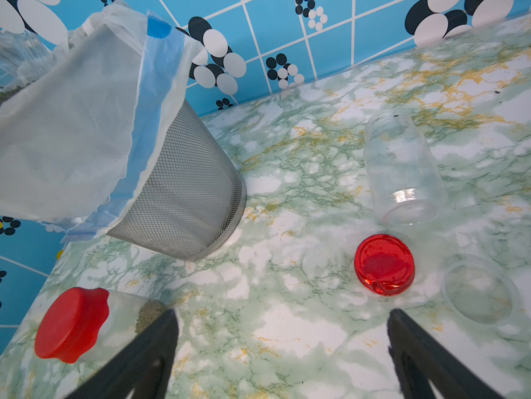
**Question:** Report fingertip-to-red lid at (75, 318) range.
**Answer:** 10.4in

